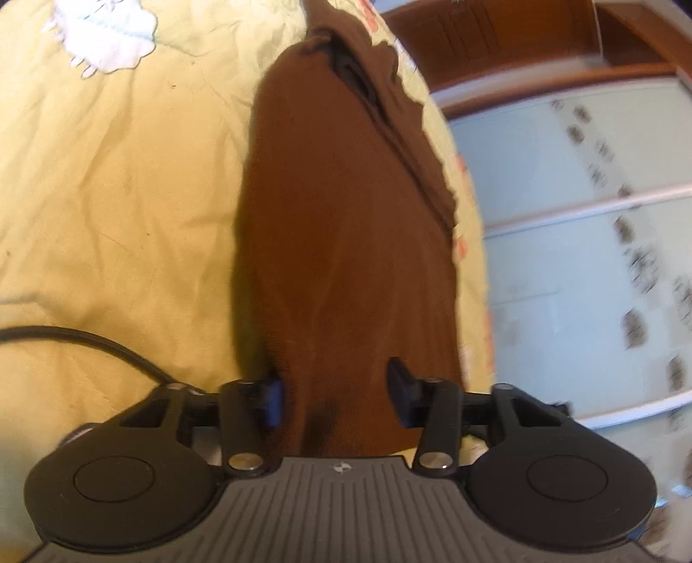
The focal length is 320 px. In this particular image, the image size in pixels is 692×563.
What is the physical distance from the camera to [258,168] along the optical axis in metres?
0.15

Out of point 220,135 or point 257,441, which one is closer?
point 257,441

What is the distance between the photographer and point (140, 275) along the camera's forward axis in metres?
0.10

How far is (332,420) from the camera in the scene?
0.16m

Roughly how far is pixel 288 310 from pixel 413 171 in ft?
0.99

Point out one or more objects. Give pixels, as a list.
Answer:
- black cable [87, 342]

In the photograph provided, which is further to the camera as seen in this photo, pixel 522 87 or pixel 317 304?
pixel 522 87

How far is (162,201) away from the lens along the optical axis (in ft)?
0.36

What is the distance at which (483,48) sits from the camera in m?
1.91

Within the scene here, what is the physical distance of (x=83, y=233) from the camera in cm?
8.1

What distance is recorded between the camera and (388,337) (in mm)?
234

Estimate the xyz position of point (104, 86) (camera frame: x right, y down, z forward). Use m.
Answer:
(-0.093, -0.080, 0.082)

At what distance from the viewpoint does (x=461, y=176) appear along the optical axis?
2.668 ft

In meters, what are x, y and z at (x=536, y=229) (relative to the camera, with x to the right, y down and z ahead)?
(0.749, -0.229, 1.070)

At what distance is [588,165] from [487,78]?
1735 mm

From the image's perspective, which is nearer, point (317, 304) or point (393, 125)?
point (317, 304)

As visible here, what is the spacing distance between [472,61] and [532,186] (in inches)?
68.70

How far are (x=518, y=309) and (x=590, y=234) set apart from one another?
1.367 ft
